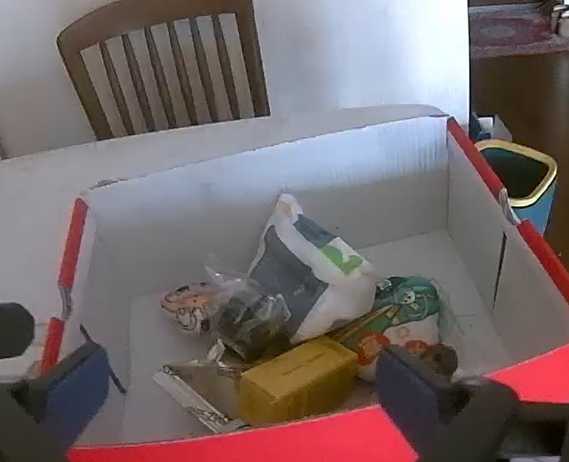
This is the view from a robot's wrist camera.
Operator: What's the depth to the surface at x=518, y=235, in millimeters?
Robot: Roughly 297 mm.
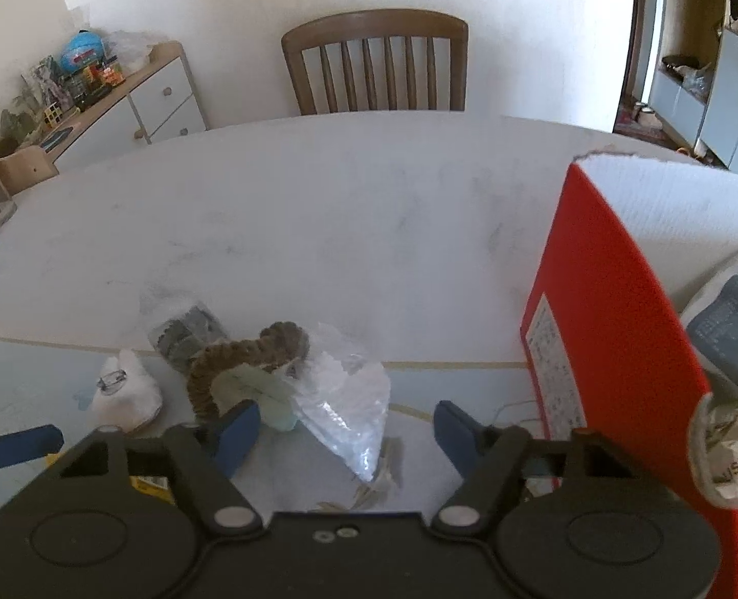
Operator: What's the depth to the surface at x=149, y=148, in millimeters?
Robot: Roughly 416 mm.
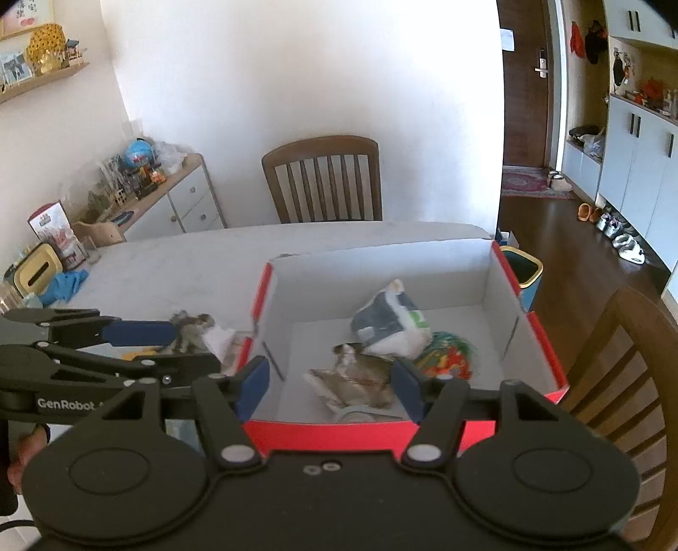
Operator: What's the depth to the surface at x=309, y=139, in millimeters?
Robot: Roughly 1105 mm.
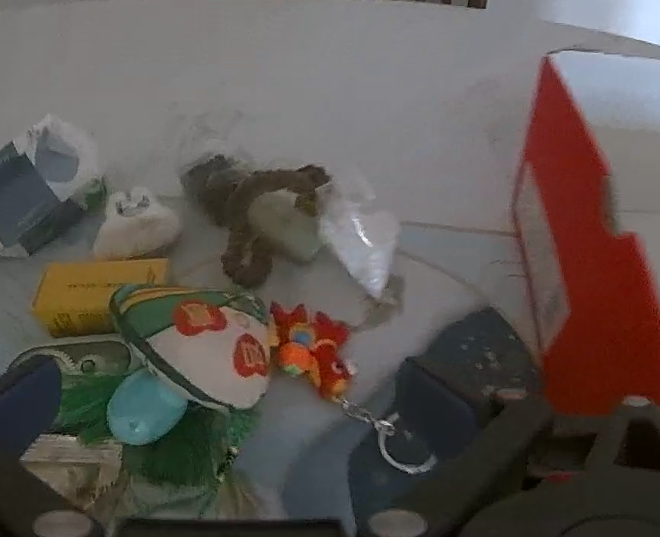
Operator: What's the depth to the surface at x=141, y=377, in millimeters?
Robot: Roughly 239 mm.
